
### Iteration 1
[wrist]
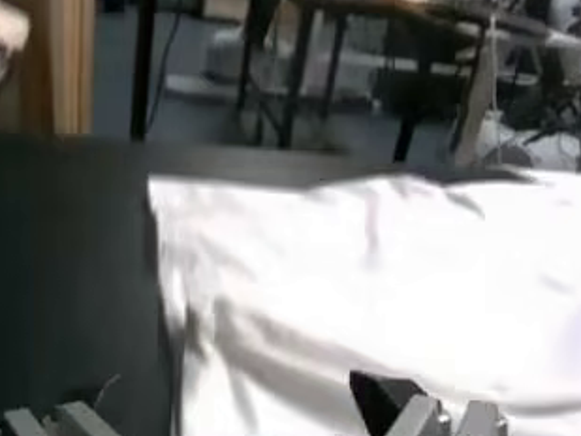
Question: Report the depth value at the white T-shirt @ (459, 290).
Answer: It's roughly 41 cm from the lens.

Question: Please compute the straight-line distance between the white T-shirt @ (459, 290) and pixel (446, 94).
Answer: Roughly 384 cm in a straight line.


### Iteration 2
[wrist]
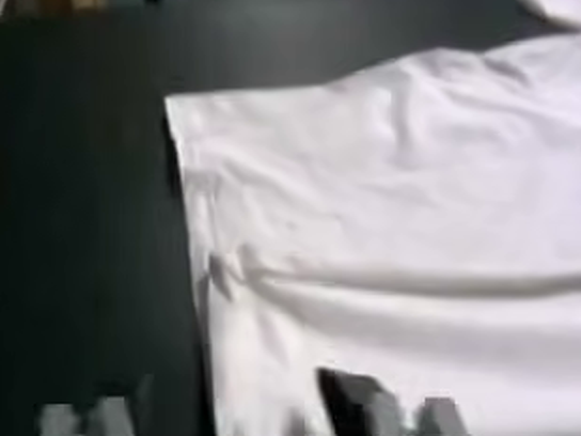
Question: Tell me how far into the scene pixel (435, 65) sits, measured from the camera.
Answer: Maybe 49 cm.

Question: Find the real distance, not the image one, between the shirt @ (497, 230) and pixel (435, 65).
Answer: I'd say 18 cm.

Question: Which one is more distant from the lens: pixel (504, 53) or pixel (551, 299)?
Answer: The farther one is pixel (504, 53).


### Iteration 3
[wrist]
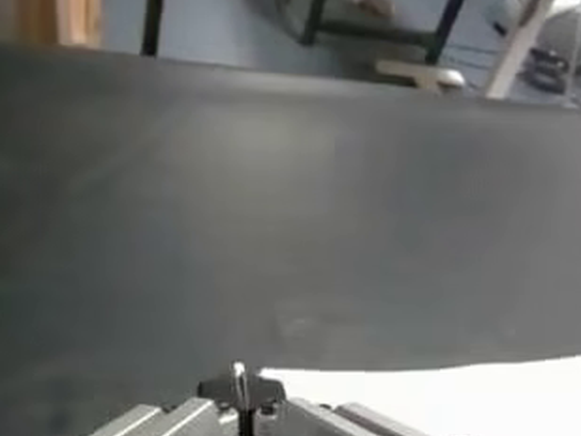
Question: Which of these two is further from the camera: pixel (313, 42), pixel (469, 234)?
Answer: It's pixel (313, 42).


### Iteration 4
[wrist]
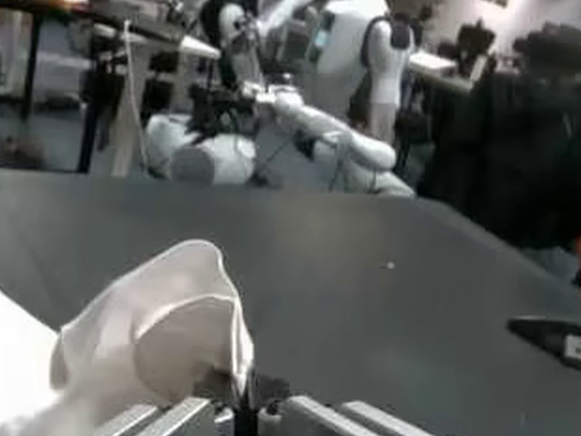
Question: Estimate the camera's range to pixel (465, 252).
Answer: 75 cm, roughly.

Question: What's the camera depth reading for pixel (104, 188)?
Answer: About 59 cm.


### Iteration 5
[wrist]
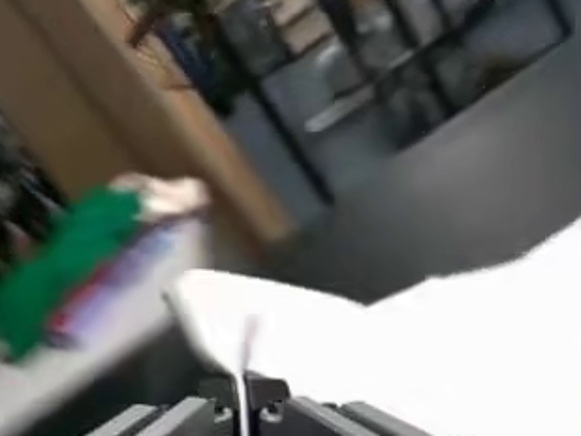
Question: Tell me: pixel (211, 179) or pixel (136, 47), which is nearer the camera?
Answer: It looks like pixel (211, 179) is nearer.

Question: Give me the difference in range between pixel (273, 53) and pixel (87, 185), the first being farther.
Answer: Estimated 453 cm.

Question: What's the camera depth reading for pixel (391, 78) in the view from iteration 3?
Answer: Pixel (391, 78) in the view from iteration 3 sits about 227 cm away.

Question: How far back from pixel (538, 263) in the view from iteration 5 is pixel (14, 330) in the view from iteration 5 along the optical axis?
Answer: Depth difference is 48 cm.


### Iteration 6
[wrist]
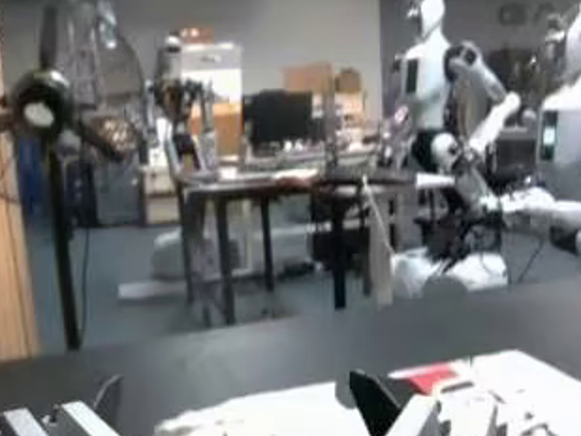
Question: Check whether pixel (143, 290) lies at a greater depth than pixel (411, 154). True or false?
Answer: True.

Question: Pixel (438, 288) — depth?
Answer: Roughly 303 cm from the viewpoint.

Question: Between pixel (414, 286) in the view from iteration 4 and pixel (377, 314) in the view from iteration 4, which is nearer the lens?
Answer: Pixel (377, 314) in the view from iteration 4 is nearer.

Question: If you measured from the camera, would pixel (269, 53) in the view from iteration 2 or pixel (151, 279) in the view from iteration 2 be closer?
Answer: It looks like pixel (151, 279) in the view from iteration 2 is nearer.

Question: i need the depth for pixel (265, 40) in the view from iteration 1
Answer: 401 cm, roughly.

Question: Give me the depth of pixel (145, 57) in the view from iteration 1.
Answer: Looks like 134 cm.

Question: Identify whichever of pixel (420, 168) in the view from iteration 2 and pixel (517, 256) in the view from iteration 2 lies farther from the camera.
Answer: That's pixel (420, 168) in the view from iteration 2.

